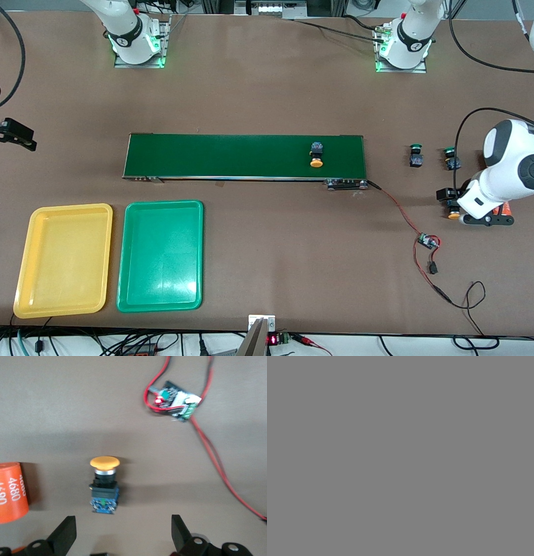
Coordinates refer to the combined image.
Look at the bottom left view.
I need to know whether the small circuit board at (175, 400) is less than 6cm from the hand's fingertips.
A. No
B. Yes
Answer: A. No
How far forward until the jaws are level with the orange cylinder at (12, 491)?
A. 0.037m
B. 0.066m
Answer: B. 0.066m
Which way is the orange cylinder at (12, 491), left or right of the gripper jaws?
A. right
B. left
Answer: B. left
